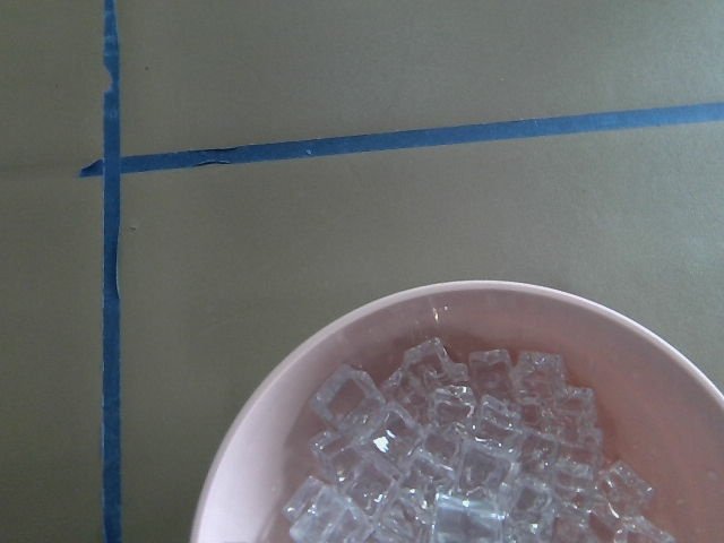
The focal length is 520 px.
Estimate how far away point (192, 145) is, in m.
0.30
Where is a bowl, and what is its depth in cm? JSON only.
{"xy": [660, 407], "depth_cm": 20.4}
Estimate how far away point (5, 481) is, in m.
0.28
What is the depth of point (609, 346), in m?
0.20
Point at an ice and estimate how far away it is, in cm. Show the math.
Position in the image: (347, 401)
Edge pixels: (327, 423), (369, 376)
Size in the image = sqrt((369 - 327)^2 + (423 - 376)^2) = 63 px
True size: about 2.9 cm
Distance = focal length * true size / size in the image = 520 * 2.9 / 63 = 23.9 cm
